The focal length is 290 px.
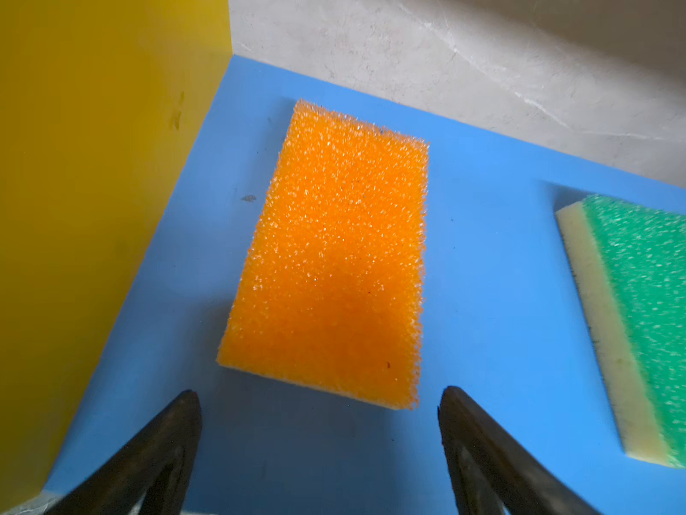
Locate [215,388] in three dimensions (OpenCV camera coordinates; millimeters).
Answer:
(-46, 44, 102)

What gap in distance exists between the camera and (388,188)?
0.13m

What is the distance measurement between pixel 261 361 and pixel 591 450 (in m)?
0.14

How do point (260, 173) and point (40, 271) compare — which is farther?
point (260, 173)

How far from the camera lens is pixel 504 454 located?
0.07 meters

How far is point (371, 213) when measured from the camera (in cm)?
12.3

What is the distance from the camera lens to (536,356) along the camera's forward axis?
0.14 meters

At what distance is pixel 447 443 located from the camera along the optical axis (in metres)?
0.10

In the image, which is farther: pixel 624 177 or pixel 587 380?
pixel 624 177

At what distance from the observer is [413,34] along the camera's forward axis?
0.30 metres

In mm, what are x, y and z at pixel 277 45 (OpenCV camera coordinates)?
(-76, -227, 316)

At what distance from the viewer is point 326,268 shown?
109 millimetres

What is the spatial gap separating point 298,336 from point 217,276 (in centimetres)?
4.4

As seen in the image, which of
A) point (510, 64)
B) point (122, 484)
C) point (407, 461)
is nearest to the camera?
point (122, 484)

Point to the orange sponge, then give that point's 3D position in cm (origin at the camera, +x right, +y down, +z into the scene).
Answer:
(332, 254), at (-0.4, -0.1, 11.2)

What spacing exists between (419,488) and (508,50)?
1.223 feet

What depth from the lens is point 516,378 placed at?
0.13 meters

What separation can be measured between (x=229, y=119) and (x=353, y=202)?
0.271 feet
